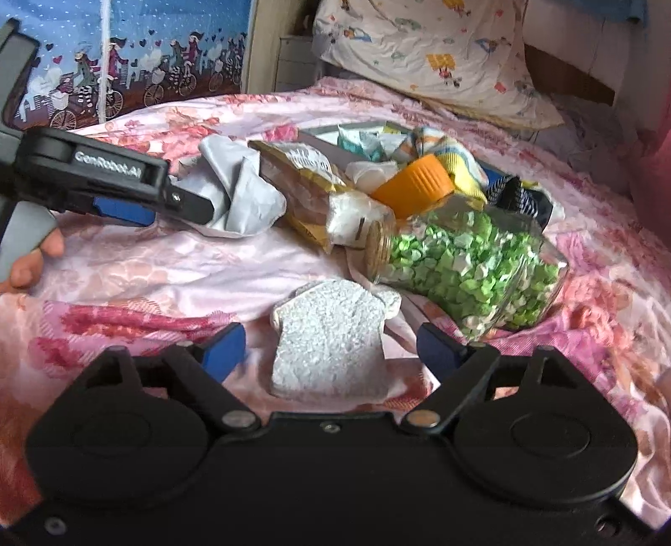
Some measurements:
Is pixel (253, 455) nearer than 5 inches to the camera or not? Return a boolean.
true
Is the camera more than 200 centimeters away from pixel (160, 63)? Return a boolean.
false
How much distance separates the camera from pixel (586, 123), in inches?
Somewhere near 41.1 inches.
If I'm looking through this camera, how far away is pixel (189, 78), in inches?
Estimated at 42.1 inches.
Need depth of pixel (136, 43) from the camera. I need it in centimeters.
It's about 71.4 centimeters away.
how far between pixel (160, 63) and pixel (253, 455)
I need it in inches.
53.8 inches
